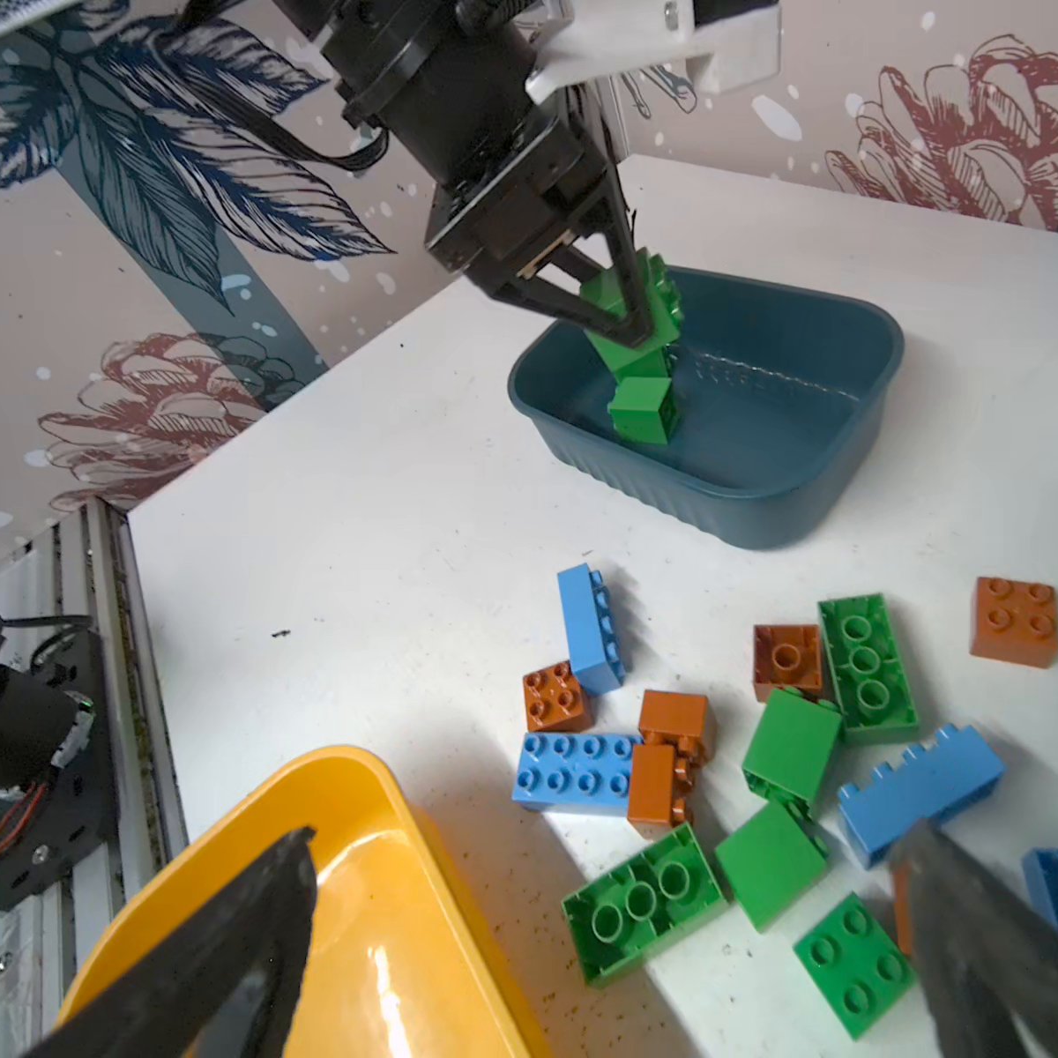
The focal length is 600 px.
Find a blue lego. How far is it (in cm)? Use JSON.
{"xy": [594, 651], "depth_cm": 31.5}
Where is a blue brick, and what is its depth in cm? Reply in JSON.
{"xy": [947, 777], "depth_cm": 23.6}
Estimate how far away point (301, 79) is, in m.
0.591
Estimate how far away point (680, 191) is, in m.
0.672
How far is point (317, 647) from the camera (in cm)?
41.8
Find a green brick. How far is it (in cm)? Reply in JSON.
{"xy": [853, 960], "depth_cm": 21.9}
